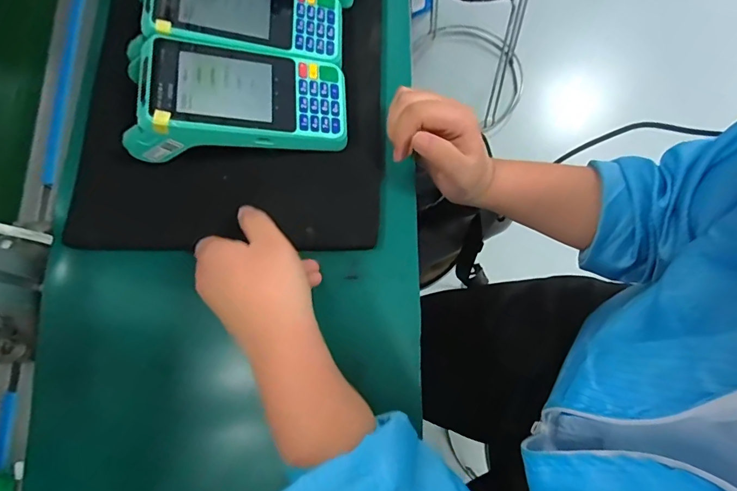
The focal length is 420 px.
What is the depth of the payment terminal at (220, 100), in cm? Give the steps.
Endpoints: (136, 101), (346, 101)
Real size ≈ 16.7 cm
Apparent size = 346 − 136 = 210 px
Depth = focal length × real size / apparent size = 420 × 16.7 / 210 = 33.4 cm
